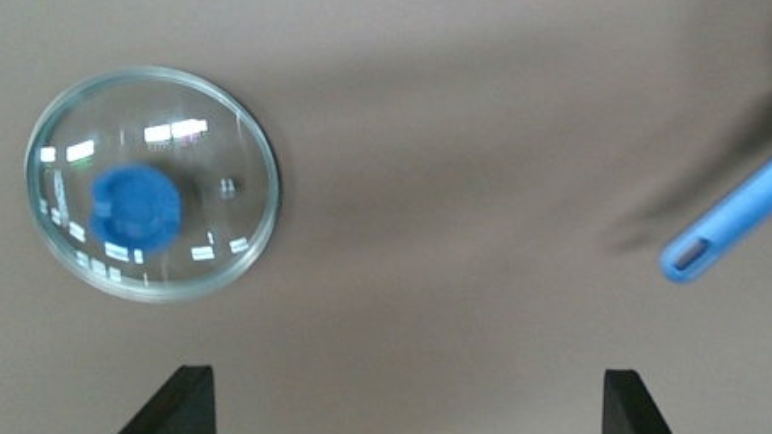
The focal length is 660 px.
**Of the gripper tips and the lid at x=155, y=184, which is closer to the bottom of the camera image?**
the gripper tips

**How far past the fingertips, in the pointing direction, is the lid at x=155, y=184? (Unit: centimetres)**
26.0

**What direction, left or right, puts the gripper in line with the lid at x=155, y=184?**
left

